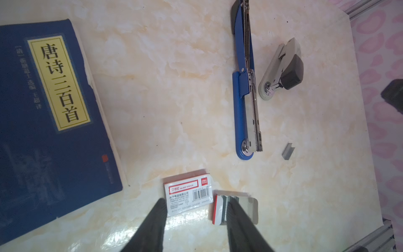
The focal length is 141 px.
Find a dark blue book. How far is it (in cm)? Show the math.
Pixel: (50, 122)
Opposite edges: (61, 20), (61, 216)
Size in pixels = 216 - 20 = 196 px
Actual size ≈ 19.1 cm
Distance from the camera = focal length × actual size / size in pixels = 141 × 19.1 / 196 = 13.7 cm
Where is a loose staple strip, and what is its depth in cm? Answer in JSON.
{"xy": [288, 151], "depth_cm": 30.7}
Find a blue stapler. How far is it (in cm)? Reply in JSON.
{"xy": [246, 98], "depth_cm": 24.9}
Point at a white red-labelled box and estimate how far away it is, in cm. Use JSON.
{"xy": [188, 191], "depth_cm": 19.6}
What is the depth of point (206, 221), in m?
0.213
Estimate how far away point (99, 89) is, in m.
0.177
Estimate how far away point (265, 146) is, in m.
0.282
